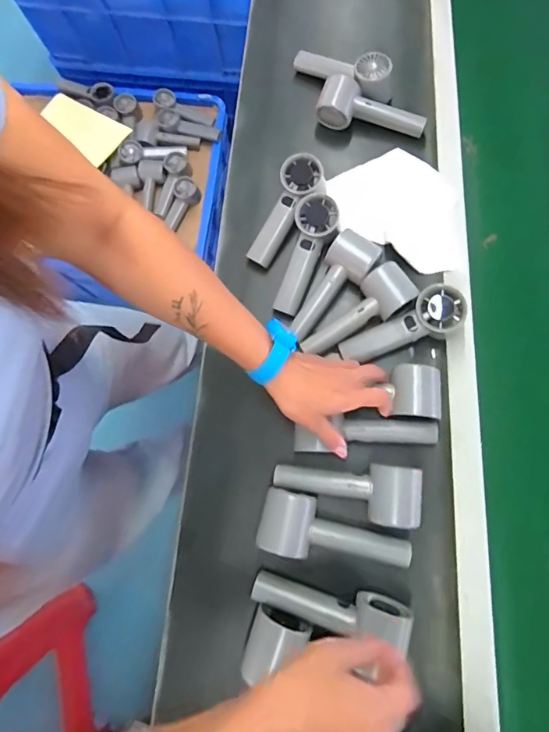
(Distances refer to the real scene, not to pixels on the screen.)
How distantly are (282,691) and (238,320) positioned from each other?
27.2cm

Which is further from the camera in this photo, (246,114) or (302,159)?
(246,114)

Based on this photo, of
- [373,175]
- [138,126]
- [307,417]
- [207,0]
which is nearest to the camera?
[307,417]

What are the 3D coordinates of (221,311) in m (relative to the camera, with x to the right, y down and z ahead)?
(-0.046, -0.053, 0.426)

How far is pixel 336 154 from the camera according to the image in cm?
65.7

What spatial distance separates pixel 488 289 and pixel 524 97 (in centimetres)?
46.7

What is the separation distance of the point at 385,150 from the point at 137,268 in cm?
45.1

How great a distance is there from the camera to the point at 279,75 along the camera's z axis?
677mm

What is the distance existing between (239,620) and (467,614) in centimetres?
27.3

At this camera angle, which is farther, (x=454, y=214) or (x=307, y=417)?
(x=454, y=214)

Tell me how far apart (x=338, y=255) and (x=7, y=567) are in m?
0.455

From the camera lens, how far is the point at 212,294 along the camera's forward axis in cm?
41.7

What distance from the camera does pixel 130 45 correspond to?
105.7 cm

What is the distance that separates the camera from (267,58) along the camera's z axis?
680 mm

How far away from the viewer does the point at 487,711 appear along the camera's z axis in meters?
0.501

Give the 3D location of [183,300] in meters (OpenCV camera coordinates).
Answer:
(-0.075, -0.060, 0.401)

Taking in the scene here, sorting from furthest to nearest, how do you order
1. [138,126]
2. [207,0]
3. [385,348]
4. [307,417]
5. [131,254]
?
1. [138,126]
2. [207,0]
3. [385,348]
4. [307,417]
5. [131,254]

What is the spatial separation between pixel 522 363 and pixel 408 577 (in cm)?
54.5

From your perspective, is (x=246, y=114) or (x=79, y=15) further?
(x=79, y=15)

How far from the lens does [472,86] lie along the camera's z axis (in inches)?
44.84

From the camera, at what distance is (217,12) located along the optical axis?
3.038ft

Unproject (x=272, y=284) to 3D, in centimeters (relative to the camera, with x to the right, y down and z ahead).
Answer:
(-0.1, -12.0, 65.8)

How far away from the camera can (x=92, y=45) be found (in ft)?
3.492
